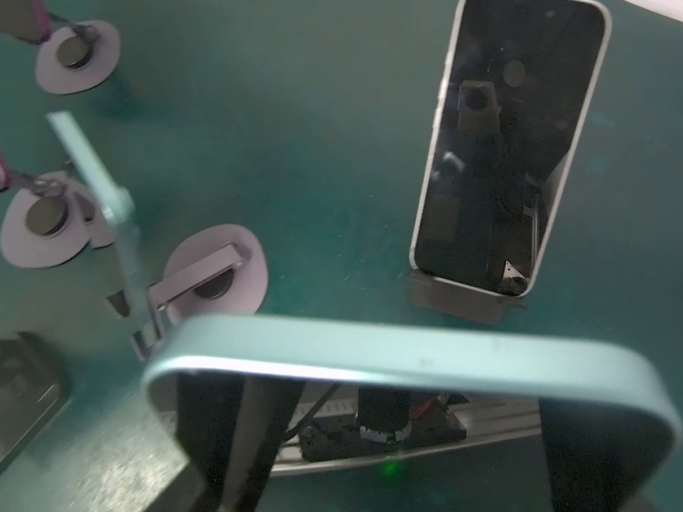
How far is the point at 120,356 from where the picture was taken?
32.9 cm

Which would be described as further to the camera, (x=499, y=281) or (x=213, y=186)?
(x=213, y=186)

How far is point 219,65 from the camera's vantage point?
0.382m

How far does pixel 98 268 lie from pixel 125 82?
17.5 cm

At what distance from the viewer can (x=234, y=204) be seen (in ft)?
1.123

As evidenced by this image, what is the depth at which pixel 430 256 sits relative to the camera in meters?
0.218

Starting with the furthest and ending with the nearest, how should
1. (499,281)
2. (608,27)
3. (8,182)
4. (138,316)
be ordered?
(8,182), (138,316), (499,281), (608,27)

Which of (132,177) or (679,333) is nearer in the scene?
(679,333)

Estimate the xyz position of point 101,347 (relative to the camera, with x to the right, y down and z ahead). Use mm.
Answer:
(-180, 63, 334)

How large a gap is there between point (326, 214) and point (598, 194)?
8.93 inches

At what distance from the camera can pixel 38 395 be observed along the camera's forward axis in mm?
320

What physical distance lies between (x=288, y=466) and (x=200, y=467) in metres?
0.014

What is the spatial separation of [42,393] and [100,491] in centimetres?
7.8

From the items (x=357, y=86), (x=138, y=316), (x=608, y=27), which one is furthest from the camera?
(x=357, y=86)

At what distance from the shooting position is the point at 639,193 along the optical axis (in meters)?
0.276

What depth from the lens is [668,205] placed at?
270 mm

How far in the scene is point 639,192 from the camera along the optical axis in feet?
0.908

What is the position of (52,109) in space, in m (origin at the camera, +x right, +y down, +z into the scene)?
(-0.273, -0.134, 0.402)

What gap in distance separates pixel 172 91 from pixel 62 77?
114 millimetres

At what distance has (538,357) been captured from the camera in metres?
0.044

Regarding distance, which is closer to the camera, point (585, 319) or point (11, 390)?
point (585, 319)

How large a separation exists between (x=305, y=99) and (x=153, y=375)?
34.0 cm

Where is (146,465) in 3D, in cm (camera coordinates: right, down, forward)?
(-13.2, 13.5, 30.7)
